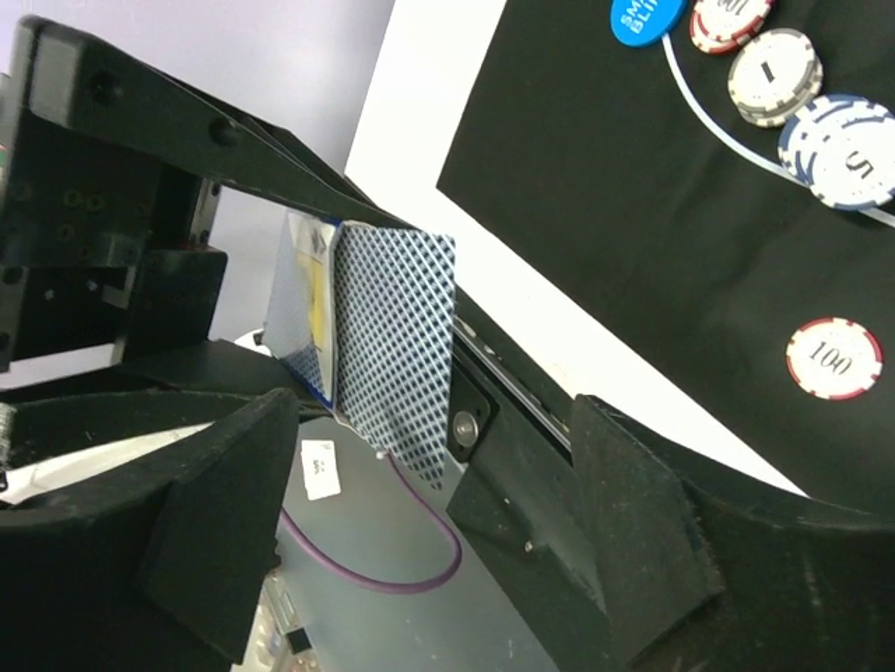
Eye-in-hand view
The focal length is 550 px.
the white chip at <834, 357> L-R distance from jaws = right: 19.3 centimeters
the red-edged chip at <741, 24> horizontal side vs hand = right
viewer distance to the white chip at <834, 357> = 26.6 centimeters
